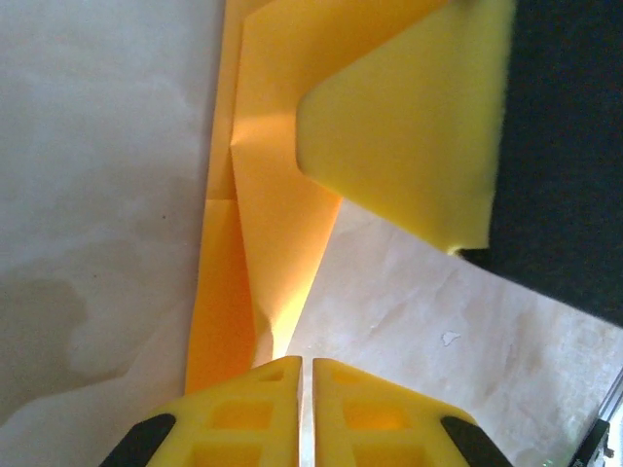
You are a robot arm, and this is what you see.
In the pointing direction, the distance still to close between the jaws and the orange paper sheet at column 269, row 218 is 1.9 cm.
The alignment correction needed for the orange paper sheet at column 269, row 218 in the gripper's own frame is 1.0 cm left and 3.4 cm up.
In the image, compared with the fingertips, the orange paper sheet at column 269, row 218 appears higher.
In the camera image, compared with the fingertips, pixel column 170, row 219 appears higher.
